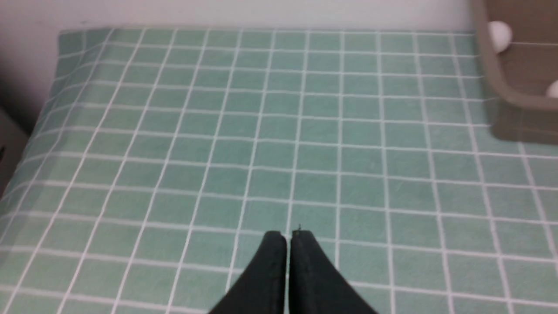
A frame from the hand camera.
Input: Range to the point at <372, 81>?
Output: 18.1 in
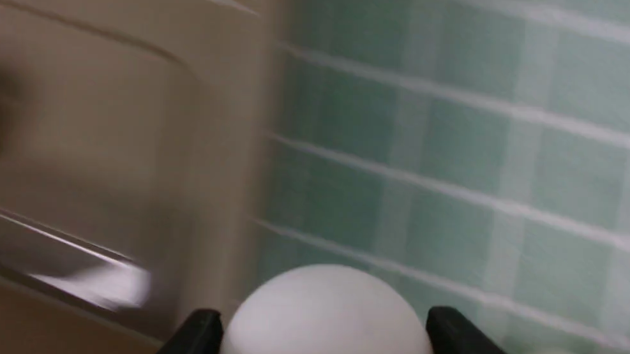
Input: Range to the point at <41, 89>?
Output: 9.6 in
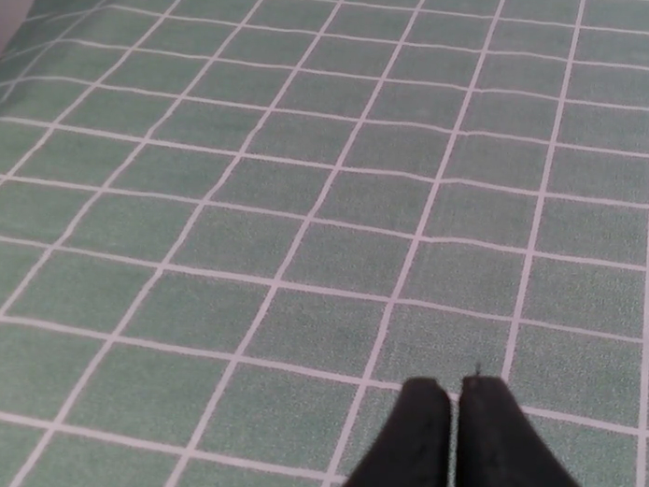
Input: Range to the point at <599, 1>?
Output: 17.9 in
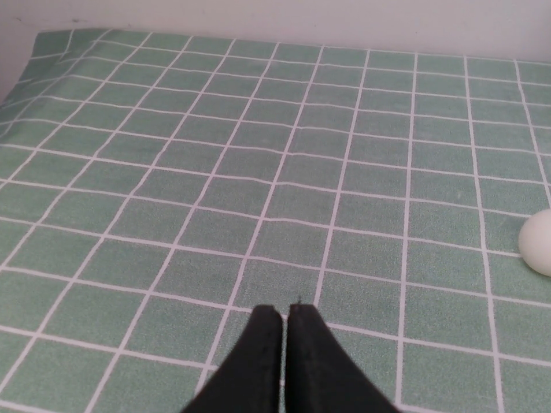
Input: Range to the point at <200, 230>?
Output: 12.8 in
